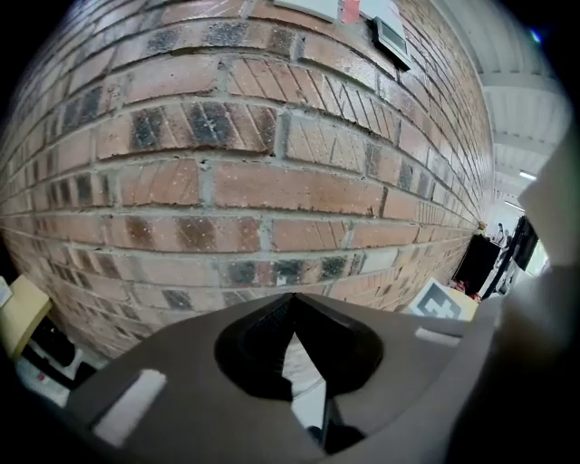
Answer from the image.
the surface at (346, 116) depth value - 13.3 cm.
the surface at (392, 243) depth value - 25.4 cm.
the surface at (407, 162) camera distance - 18.5 cm.
closer one (the surface at (402, 270), the surface at (334, 296)) - The surface at (334, 296).
the surface at (212, 179) distance to camera - 12.7 cm.
camera range to the surface at (371, 229) - 21.7 cm.
